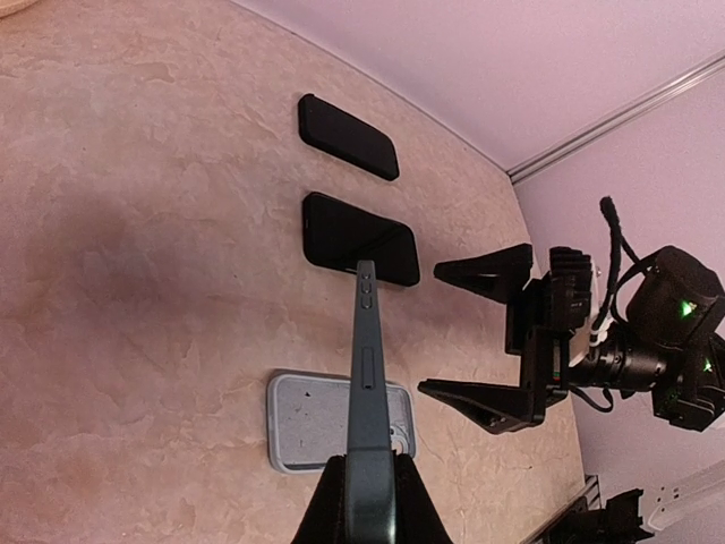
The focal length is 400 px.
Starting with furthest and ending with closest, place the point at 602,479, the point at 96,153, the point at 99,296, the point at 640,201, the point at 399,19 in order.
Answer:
1. the point at 640,201
2. the point at 602,479
3. the point at 399,19
4. the point at 96,153
5. the point at 99,296

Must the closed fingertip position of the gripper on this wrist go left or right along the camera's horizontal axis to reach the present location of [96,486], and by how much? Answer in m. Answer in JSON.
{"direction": "left", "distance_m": 0.158}

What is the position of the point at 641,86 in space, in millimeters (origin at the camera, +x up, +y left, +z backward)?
(410, -613, -668)

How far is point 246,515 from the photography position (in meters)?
0.231

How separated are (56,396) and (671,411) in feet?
1.443

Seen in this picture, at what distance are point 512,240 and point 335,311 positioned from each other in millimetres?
501

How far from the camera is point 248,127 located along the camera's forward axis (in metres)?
0.371

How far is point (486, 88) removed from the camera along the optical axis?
2.234ft

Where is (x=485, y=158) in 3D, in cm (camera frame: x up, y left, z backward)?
(26.8, -28.5, -88.4)

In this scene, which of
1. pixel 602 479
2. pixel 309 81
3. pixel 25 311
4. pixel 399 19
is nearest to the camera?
pixel 25 311

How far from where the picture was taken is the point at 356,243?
40.2cm

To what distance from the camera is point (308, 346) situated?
327 millimetres

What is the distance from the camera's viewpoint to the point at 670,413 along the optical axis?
0.248 m

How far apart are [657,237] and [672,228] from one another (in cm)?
3.9

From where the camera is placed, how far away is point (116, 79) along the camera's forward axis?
0.912 ft

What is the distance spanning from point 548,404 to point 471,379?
23.1 centimetres

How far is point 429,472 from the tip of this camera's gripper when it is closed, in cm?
31.4

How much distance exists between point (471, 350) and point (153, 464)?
39.5 centimetres

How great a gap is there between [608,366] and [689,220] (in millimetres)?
621

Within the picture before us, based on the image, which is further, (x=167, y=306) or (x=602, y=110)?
(x=602, y=110)

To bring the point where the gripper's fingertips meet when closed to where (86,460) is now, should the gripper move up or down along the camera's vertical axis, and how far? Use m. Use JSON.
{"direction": "down", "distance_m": 0.060}

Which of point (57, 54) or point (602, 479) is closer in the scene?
point (57, 54)

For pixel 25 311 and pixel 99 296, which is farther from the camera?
pixel 99 296

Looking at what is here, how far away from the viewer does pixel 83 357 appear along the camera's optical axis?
0.658 feet

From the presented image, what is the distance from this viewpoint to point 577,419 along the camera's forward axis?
0.740m

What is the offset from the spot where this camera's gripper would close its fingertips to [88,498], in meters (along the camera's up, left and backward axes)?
(-0.080, 0.161, -0.074)

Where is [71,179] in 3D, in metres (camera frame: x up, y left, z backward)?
(0.067, 0.210, -0.229)
